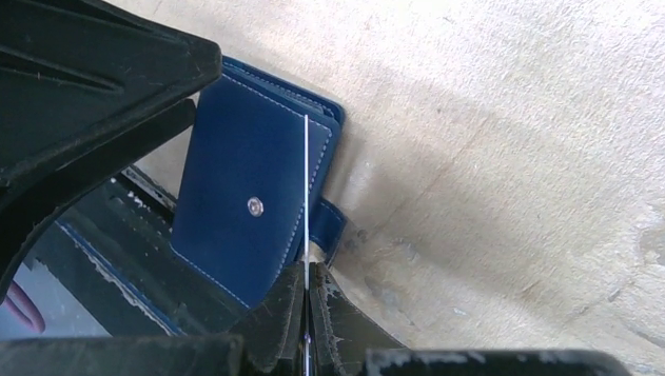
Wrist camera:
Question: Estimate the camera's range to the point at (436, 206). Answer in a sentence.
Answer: Relative to the camera, the point at (436, 206) sits at a depth of 0.178m.

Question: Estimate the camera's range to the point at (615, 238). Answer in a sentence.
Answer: Relative to the camera, the point at (615, 238) sits at a depth of 0.149m.

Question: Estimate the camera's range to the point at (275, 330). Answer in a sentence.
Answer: Relative to the camera, the point at (275, 330) sits at a depth of 0.086m.

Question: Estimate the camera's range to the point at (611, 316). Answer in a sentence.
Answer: Relative to the camera, the point at (611, 316) sits at a depth of 0.154m.

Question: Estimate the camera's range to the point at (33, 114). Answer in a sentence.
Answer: Relative to the camera, the point at (33, 114) sits at a depth of 0.126m.

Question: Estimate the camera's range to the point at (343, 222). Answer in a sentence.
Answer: Relative to the camera, the point at (343, 222) sits at a depth of 0.198m.

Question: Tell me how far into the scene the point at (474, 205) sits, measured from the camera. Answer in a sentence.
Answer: Looking through the camera, the point at (474, 205) is about 0.170m away.

